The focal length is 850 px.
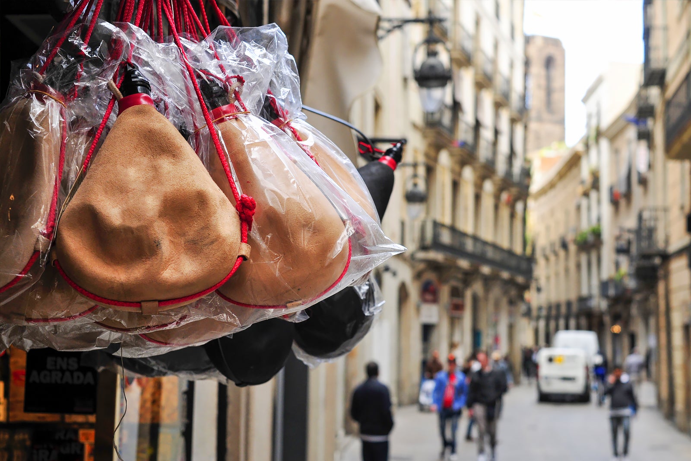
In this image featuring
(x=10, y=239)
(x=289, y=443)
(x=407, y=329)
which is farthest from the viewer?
(x=407, y=329)

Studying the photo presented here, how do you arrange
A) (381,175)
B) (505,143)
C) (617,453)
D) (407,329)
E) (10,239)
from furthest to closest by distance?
(505,143)
(407,329)
(617,453)
(381,175)
(10,239)

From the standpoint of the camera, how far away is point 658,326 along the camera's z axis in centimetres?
2334

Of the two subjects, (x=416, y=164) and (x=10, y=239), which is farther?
(x=416, y=164)

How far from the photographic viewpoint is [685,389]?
18.5 meters

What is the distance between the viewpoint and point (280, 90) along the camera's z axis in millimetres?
2061

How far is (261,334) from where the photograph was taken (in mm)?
2645

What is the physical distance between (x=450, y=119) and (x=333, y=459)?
876 inches

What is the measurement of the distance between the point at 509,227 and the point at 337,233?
38.1 meters

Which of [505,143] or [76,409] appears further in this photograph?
[505,143]

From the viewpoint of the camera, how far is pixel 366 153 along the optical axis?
2920 millimetres

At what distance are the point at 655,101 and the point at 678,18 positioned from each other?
4191 mm

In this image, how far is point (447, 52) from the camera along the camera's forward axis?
2770 cm

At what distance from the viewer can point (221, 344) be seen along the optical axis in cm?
265

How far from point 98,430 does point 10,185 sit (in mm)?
2782

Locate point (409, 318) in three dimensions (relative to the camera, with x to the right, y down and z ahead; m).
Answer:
(1.85, 2.55, 24.70)

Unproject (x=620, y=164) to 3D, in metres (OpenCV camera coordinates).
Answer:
(12.15, -2.93, 37.62)

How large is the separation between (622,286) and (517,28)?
484 inches

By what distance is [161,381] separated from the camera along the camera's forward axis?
5395 millimetres

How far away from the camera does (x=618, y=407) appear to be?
1327 cm

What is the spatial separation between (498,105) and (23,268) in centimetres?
3540

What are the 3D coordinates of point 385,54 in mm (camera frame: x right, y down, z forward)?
(899, -3909, 18953)

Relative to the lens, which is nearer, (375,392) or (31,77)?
(31,77)
